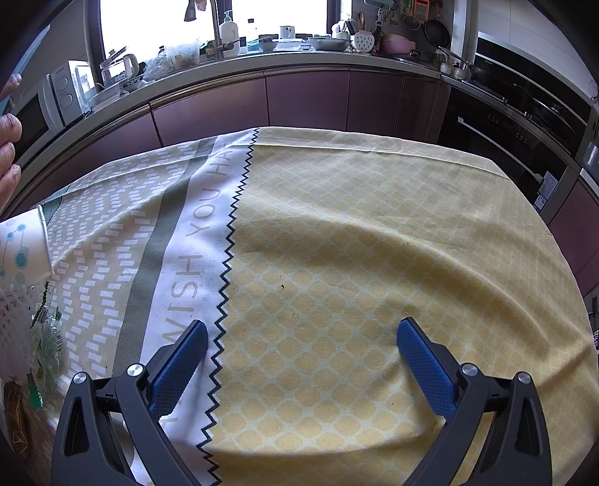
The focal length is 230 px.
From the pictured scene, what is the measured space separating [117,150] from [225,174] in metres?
0.543

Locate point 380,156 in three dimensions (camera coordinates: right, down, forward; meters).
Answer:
(0.084, -0.108, 0.215)

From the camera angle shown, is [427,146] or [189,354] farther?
[427,146]

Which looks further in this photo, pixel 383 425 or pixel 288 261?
pixel 288 261

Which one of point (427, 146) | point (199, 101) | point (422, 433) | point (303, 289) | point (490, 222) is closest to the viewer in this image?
point (422, 433)

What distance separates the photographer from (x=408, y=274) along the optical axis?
5.15 inches

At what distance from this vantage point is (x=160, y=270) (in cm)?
13.7

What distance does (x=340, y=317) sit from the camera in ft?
0.387

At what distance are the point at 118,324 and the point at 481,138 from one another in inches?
59.11

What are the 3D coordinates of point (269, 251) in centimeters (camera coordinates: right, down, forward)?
(-2.0, -0.5, 14.4)

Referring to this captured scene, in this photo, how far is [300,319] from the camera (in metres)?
0.118

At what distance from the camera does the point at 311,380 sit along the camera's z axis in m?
0.099

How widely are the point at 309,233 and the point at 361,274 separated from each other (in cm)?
4.3

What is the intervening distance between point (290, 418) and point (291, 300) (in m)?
0.063

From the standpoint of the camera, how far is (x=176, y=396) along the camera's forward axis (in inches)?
2.65

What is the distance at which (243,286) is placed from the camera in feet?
0.427

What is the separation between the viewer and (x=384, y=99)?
0.804 meters

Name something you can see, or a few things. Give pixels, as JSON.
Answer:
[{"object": "paper cup", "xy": [24, 247]}]
